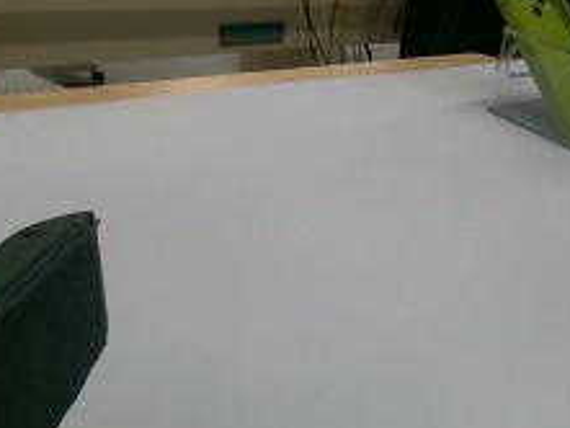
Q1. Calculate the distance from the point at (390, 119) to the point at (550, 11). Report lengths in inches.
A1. 7

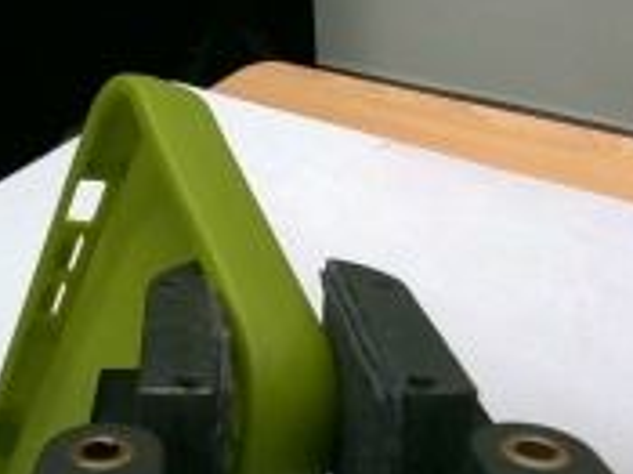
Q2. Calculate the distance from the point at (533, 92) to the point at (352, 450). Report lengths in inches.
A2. 64

